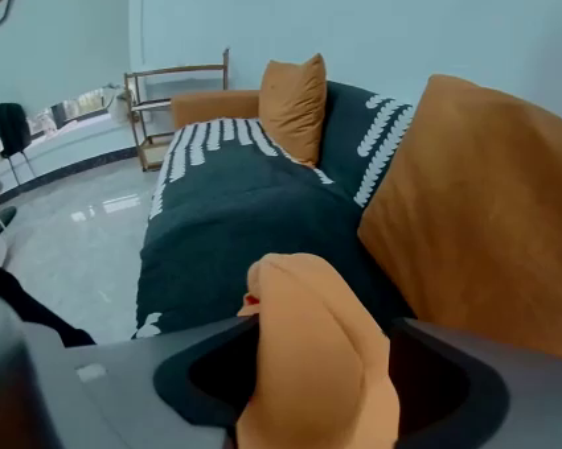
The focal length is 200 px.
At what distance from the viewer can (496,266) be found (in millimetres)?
136

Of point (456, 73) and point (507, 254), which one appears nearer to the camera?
point (507, 254)

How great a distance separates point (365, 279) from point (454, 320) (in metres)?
0.18

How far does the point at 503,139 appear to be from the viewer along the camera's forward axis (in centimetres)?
13.3

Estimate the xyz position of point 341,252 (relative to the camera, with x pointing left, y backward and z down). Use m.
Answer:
(-0.123, -0.395, 0.059)

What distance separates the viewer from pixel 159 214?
50.5 centimetres

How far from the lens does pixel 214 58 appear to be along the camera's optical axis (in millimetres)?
1204

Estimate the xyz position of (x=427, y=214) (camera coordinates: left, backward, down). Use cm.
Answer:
(-20.4, -23.1, -1.4)

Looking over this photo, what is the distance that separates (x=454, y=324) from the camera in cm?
18.2

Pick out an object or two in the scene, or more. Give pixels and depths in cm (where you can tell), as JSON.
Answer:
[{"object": "cloth", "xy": [308, 406]}, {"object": "wooden shelf", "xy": [152, 104]}, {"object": "seat", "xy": [226, 221], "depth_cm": 45.5}]

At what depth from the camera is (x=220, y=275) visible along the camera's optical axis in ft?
1.21

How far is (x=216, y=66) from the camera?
3.917ft

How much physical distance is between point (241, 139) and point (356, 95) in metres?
0.50

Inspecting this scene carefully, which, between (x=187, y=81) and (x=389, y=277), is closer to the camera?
(x=389, y=277)

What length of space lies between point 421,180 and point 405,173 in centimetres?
3.6

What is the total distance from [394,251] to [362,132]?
352 mm

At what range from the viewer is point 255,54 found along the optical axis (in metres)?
1.15

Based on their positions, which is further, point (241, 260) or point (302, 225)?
point (302, 225)
